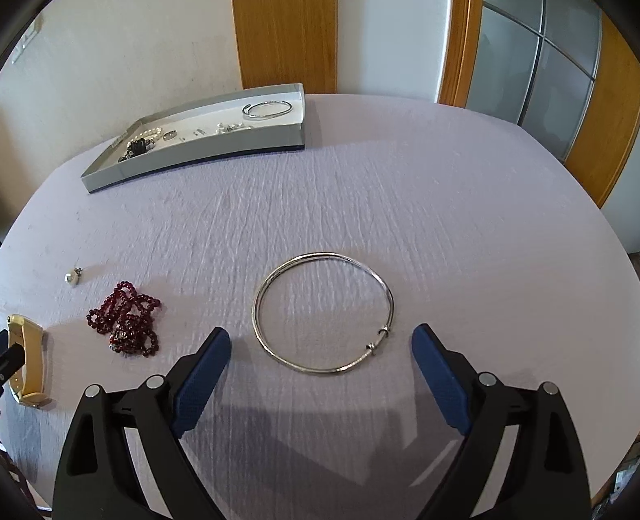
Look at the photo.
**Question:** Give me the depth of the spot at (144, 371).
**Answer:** 4.0 inches.

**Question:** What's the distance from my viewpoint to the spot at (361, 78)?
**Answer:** 13.9 inches.

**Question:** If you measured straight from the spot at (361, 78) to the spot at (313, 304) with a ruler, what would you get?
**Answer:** 16.2 inches.

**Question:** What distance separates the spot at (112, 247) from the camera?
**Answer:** 6.2 inches.

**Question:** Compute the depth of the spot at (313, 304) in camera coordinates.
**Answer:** 5.1 inches.

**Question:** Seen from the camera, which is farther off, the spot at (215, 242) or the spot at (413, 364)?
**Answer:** The spot at (215, 242).

